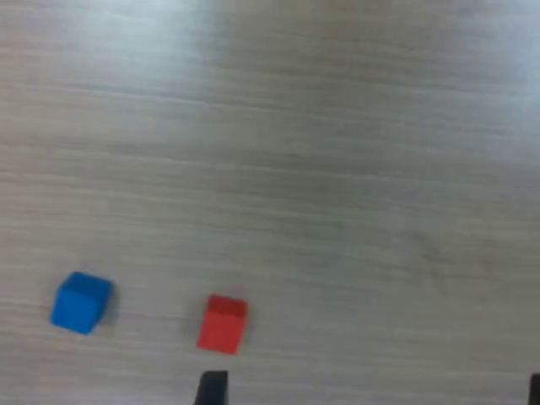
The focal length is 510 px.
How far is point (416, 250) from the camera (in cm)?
33.0
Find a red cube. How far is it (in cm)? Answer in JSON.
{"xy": [222, 331], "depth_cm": 31.5}
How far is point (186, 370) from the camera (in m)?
0.350
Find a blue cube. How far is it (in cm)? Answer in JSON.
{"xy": [83, 295], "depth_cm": 31.2}
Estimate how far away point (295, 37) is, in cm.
30.3
